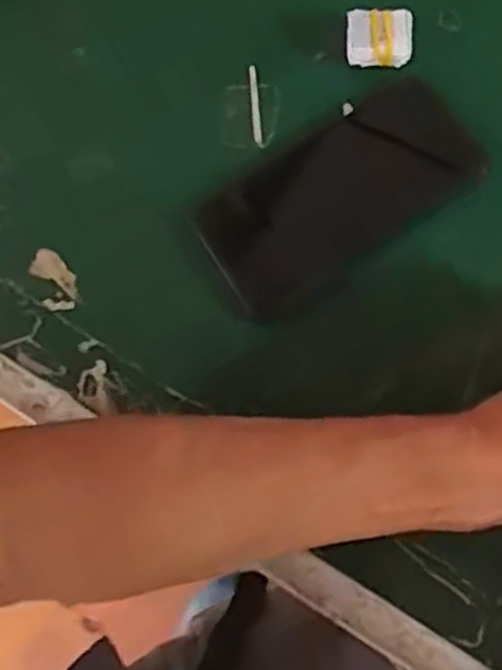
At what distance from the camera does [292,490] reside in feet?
1.158

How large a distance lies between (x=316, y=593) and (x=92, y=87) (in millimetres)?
312

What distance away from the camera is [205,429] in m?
0.366

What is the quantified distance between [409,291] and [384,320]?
0.069ft

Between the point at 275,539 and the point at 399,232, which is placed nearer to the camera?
the point at 275,539

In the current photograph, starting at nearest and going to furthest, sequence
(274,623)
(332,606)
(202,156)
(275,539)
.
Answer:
(275,539) < (332,606) < (202,156) < (274,623)

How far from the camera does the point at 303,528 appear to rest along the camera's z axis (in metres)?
0.359

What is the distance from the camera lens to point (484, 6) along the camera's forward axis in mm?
441

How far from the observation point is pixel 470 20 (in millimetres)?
442

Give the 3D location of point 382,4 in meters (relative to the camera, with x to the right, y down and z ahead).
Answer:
(0.077, -0.195, 0.433)

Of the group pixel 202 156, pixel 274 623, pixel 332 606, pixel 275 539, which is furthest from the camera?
pixel 274 623

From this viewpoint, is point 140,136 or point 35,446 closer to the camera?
point 35,446

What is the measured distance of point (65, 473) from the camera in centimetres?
36.5

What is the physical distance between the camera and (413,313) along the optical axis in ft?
1.384

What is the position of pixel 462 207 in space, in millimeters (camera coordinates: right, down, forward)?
(118, -71, 421)

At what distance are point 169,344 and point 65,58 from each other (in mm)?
190

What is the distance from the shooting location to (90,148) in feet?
1.546

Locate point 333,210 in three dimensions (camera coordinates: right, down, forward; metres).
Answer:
(0.046, -0.070, 0.433)

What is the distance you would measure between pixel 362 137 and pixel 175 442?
199 mm

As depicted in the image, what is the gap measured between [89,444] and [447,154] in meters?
0.240

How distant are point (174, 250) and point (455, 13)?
0.730 ft

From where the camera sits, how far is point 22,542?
0.363 meters

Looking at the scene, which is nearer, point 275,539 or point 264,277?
point 275,539
